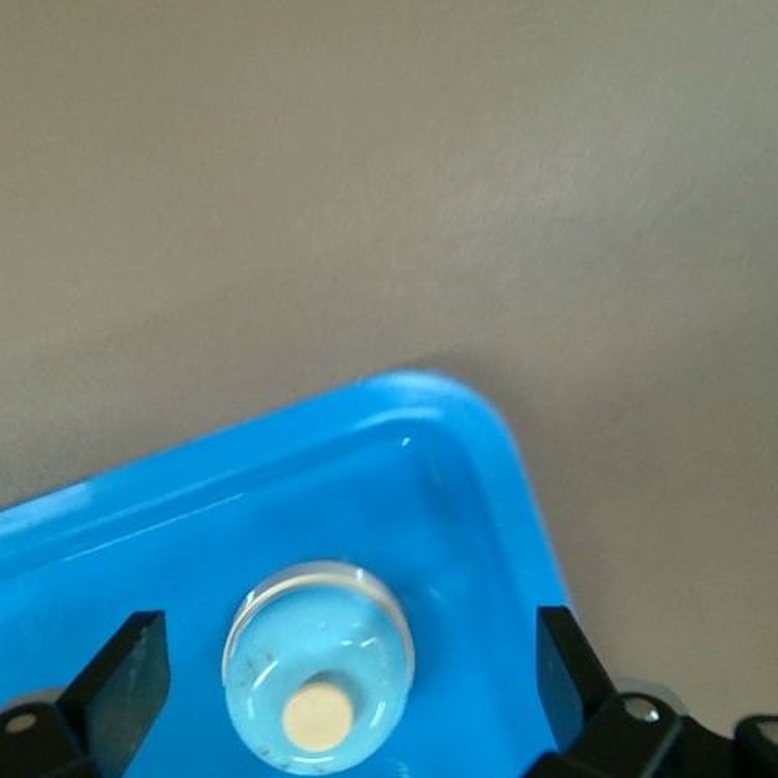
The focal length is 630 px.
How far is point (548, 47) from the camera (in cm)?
22.2
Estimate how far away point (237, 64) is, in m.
0.21
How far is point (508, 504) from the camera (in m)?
0.20
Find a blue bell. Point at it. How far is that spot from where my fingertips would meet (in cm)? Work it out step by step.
Where the fingertips would meet: pixel (351, 619), depth ~ 16.4 cm
Blue bell: pixel (321, 665), depth ~ 18.5 cm
Ahead = object depth - fingertip depth = 18.5 - 16.4 = 2.1 cm
Right of the fingertips ~ -1.0 cm
Down from the fingertips ~ 2.1 cm
Straight-line distance = sqrt(ahead**2 + right**2 + down**2) = sqrt(2.1**2 + (-1.0)**2 + 2.1**2) = 3.1 cm
